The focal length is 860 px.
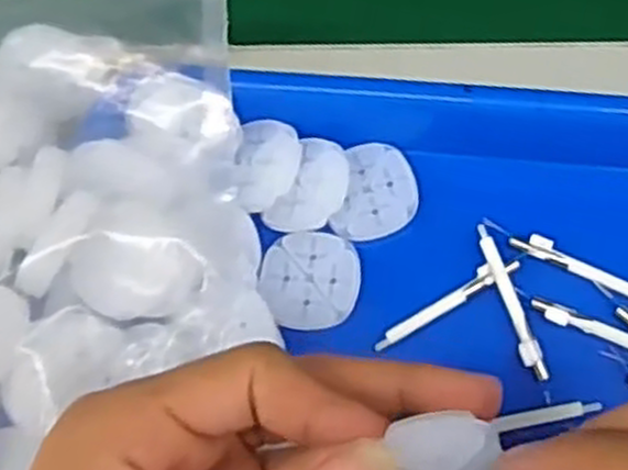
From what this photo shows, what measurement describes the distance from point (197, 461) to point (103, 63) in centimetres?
15.3

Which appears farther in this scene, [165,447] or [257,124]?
[257,124]

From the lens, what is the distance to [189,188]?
312mm

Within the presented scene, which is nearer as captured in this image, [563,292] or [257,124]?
[563,292]

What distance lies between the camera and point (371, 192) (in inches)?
12.87

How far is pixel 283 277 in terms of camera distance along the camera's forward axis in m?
0.322

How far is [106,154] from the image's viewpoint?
0.314 m

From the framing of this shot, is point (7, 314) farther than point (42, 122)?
No

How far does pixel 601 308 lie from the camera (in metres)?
0.296

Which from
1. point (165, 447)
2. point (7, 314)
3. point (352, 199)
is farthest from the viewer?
point (352, 199)

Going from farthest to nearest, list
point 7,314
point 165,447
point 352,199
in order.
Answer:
point 352,199
point 7,314
point 165,447

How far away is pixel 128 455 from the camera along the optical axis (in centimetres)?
21.4

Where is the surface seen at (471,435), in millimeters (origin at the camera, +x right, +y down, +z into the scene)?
(37, 47, 203)

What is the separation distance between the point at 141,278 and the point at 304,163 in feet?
0.236

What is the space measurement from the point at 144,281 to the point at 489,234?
118 mm

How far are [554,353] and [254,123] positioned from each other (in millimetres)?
140

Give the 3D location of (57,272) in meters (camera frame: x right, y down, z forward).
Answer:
(-0.081, 0.012, 0.310)

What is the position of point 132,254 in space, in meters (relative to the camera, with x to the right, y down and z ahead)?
(-0.055, 0.006, 0.292)

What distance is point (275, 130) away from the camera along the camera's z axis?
33.0 cm

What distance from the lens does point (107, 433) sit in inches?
8.53

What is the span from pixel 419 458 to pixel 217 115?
0.157 metres

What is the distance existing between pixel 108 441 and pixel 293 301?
114 millimetres

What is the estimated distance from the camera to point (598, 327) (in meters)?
0.294
